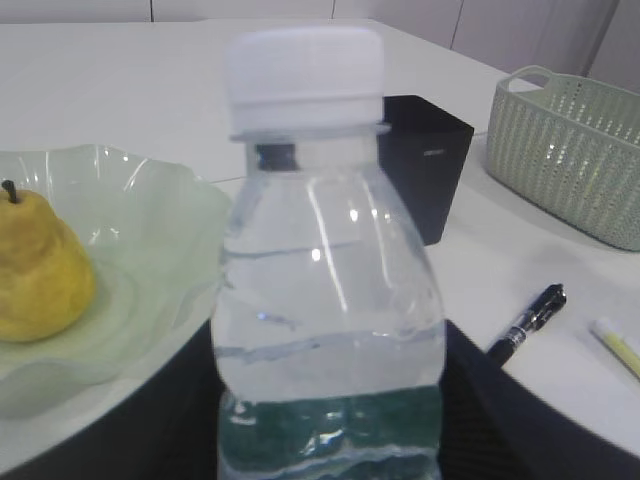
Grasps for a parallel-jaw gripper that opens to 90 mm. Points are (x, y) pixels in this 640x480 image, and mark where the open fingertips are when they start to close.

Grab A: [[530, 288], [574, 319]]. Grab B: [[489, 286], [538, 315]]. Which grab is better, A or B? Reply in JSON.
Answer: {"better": "A", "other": "finger_hits_object"}

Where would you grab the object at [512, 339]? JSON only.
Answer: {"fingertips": [[504, 308], [555, 341]]}

